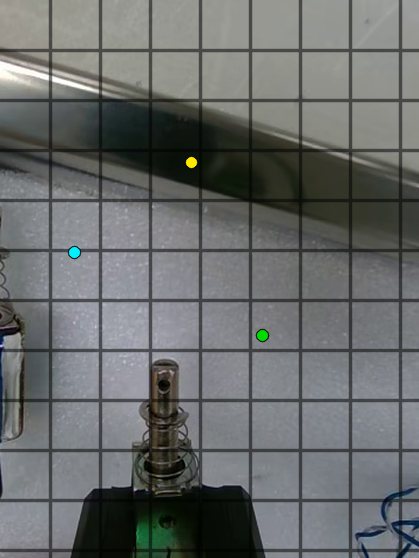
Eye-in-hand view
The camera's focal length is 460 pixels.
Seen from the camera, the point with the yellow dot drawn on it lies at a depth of 73 mm.
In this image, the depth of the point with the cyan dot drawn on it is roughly 101 mm.
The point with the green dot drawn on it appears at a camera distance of 116 mm.
